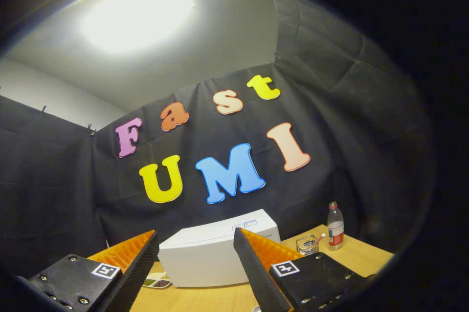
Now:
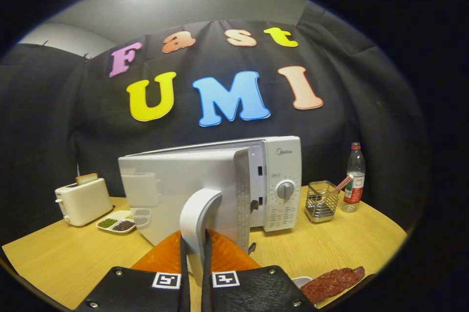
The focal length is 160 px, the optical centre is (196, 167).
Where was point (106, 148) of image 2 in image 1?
[129, 224]
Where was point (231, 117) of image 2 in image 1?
[232, 193]
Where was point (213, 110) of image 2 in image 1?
[217, 188]
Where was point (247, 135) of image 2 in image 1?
[248, 209]
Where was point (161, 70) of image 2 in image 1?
[165, 153]
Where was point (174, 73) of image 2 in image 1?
[178, 157]
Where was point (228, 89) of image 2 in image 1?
[226, 167]
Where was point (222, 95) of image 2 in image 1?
[222, 173]
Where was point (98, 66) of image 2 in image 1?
[106, 142]
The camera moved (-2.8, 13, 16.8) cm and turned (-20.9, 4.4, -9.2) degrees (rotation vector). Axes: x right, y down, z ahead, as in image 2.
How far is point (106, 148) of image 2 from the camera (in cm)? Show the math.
Match in image 1: (129, 224)
Lens distortion: too large to triangulate
Depth ≈ 84.1 cm
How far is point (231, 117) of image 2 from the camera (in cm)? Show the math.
Match in image 1: (232, 193)
Lens distortion: too large to triangulate
Depth ≈ 69.0 cm
